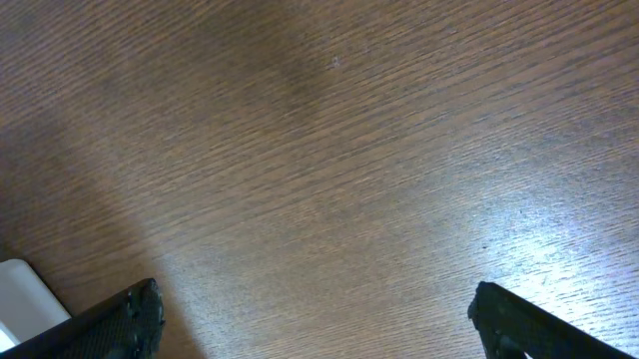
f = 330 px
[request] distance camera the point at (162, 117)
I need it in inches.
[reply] 7 in
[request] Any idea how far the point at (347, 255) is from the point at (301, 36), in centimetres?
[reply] 12 cm
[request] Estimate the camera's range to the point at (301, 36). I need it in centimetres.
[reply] 15 cm
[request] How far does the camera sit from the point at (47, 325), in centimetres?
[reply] 20 cm
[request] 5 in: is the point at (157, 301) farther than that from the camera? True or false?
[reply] False
